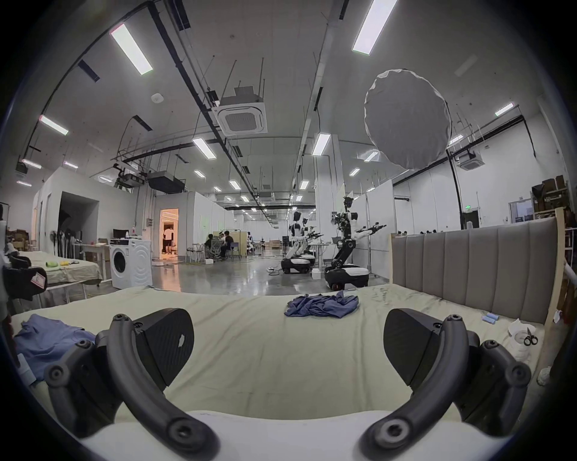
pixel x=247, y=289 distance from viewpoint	113.9 in
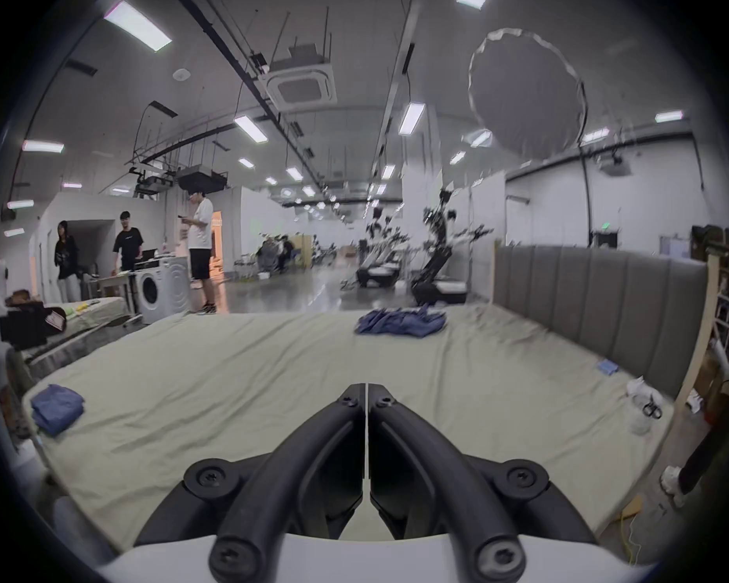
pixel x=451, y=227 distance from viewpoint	97.5 in
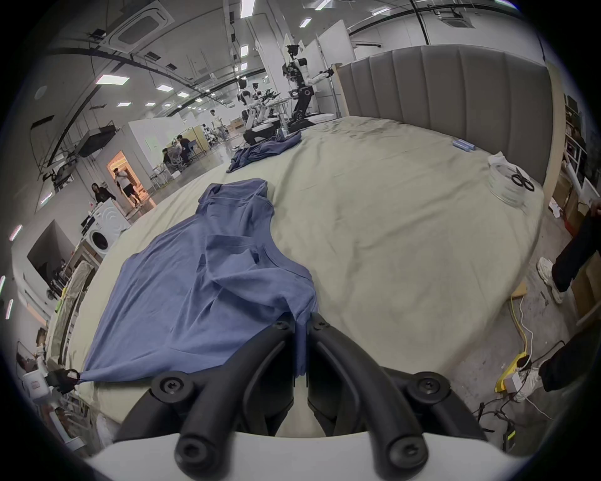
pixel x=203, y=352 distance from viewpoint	5.7 in
